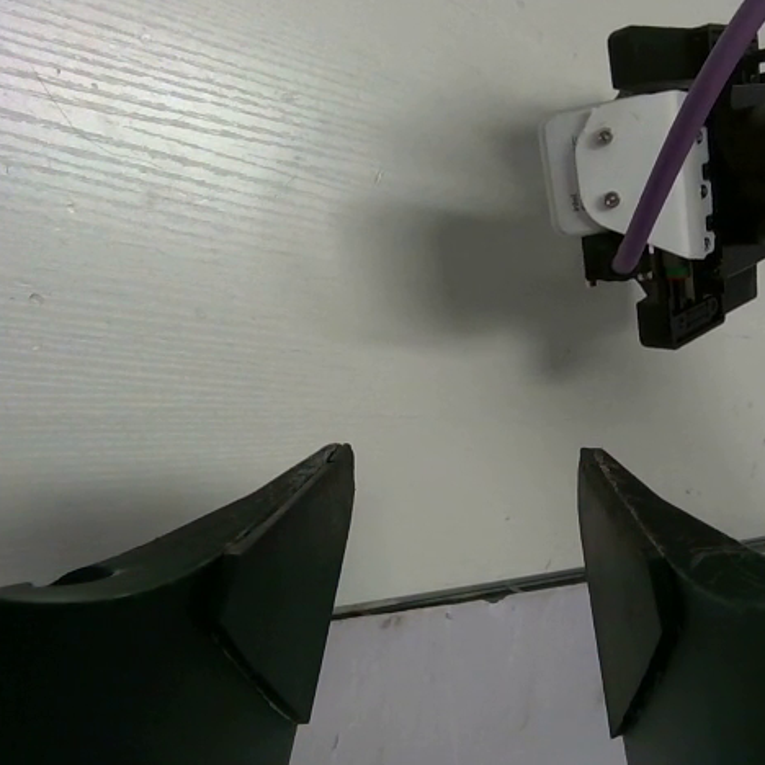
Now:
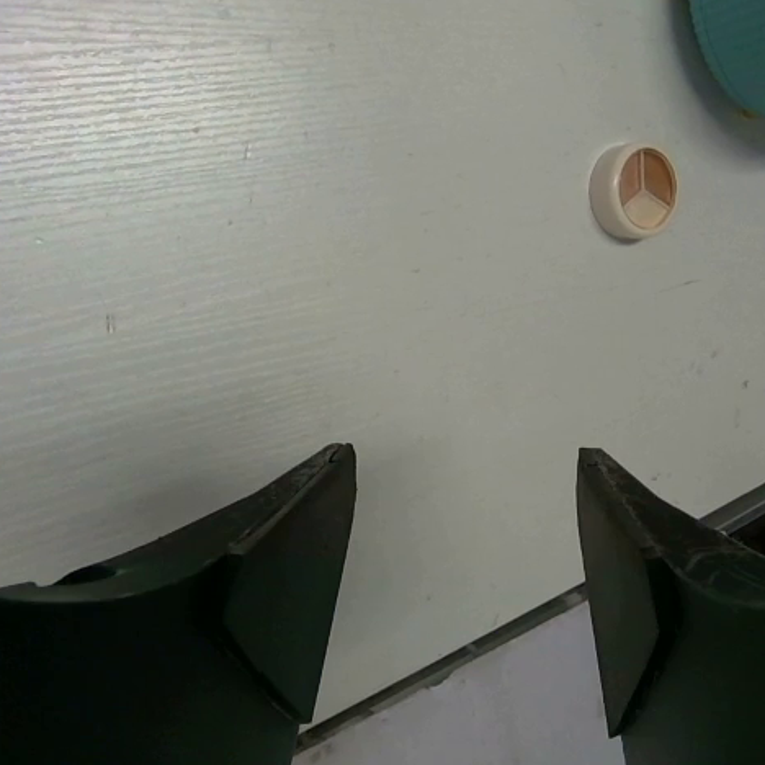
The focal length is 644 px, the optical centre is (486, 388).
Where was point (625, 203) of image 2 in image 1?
hidden
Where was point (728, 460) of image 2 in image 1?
[741, 501]
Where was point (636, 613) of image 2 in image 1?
on the gripper
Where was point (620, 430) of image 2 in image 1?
[675, 436]
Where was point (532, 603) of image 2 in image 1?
[577, 561]
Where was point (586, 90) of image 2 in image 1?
hidden
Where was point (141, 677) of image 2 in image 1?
on the gripper
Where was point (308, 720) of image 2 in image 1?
on the gripper
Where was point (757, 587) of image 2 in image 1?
on the gripper
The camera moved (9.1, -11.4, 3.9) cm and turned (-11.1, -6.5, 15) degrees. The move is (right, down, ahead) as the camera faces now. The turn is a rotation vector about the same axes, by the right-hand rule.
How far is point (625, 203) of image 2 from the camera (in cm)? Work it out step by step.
In image 1: hidden, so can't triangulate
Depth by eye ≈ 32.9 cm
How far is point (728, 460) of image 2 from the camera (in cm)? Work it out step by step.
In image 1: (741, 501)
Lens distortion: small
Corrected for the turn = (741, 501) rotated by (11.1, 6.5, -15) degrees = (833, 296)
Shift in y = 296 − 460 = -164 px
Pixels from centre = 296 − 388 = -92 px
Depth = (focal length × move down − pixels from centre × move ahead) / shift = (644 × (-11.4) − (-92) × 3.9) / (-164) = (-7341.6 − (-358.8)) / (-164) = -6982.8 / (-164) = 42.6 cm
